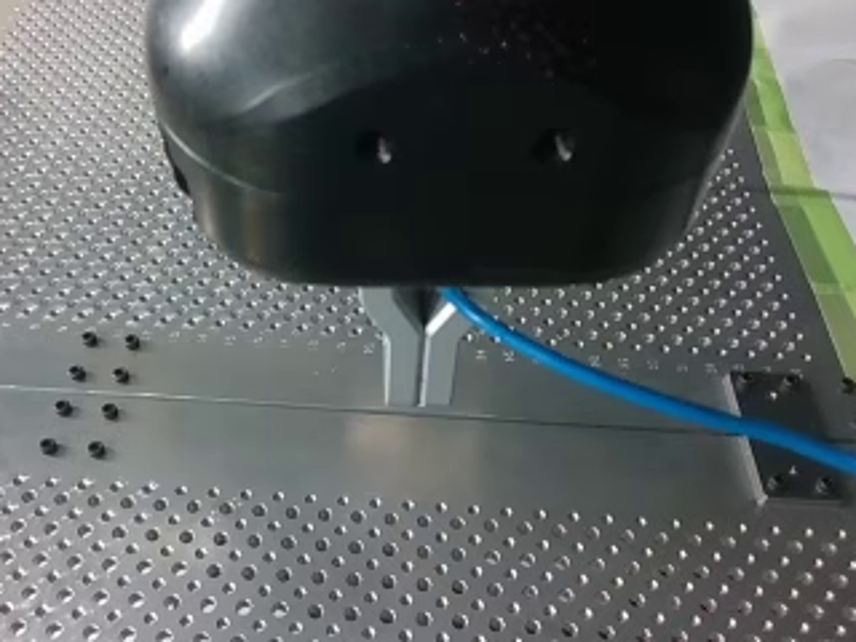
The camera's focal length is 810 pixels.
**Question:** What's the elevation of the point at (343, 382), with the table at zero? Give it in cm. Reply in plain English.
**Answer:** Its height is 0.0 centimetres.

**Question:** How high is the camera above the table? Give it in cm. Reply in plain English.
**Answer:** The camera is at 43.9 centimetres.

